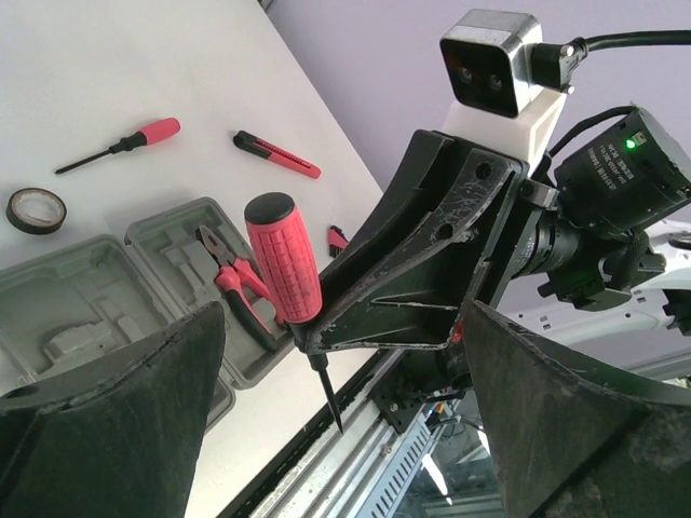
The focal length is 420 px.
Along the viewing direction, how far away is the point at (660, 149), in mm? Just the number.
208
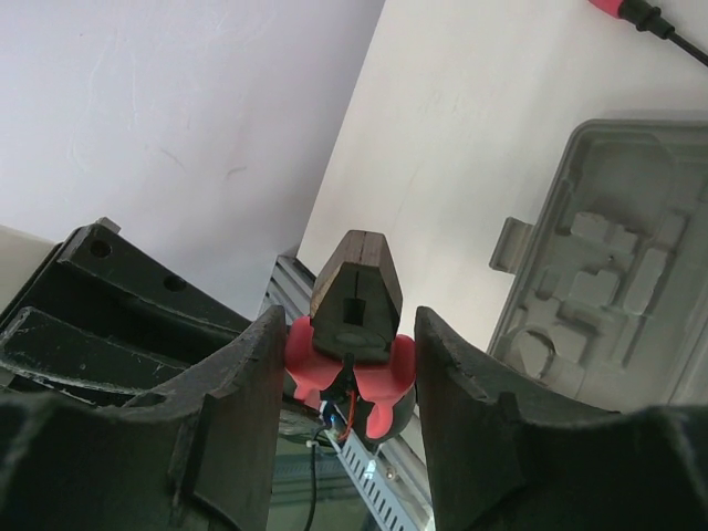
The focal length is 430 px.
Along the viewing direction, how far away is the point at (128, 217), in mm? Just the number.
634
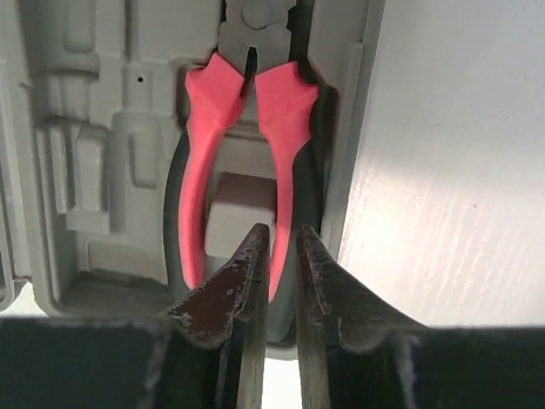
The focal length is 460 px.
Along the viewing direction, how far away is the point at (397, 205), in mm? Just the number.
186
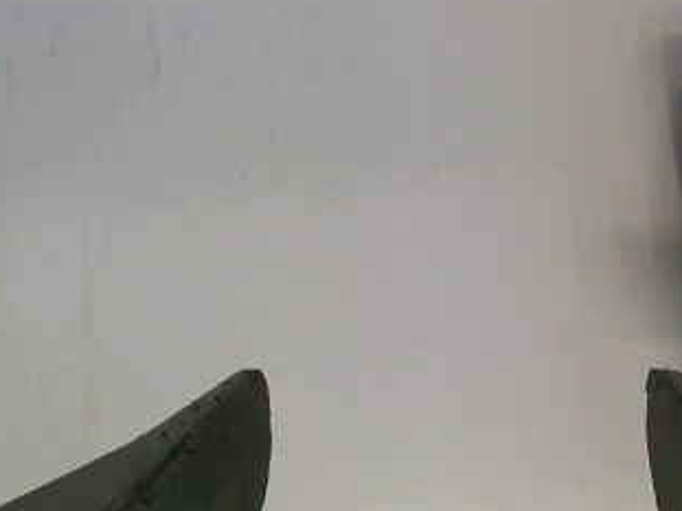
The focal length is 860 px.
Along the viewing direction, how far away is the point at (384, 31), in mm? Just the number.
323
